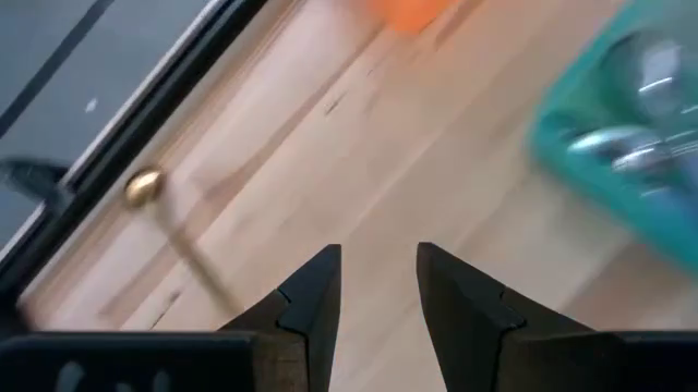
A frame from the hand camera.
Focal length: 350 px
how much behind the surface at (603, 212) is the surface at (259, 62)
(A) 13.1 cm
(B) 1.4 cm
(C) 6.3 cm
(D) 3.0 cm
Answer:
(C)
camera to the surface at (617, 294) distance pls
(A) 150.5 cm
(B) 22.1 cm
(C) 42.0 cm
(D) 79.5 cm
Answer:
(B)
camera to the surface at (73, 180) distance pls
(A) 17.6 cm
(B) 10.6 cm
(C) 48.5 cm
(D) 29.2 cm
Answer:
(D)
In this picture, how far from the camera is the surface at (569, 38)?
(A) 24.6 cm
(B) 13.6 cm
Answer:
(A)
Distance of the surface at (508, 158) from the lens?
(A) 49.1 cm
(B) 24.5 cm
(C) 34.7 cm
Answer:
(B)
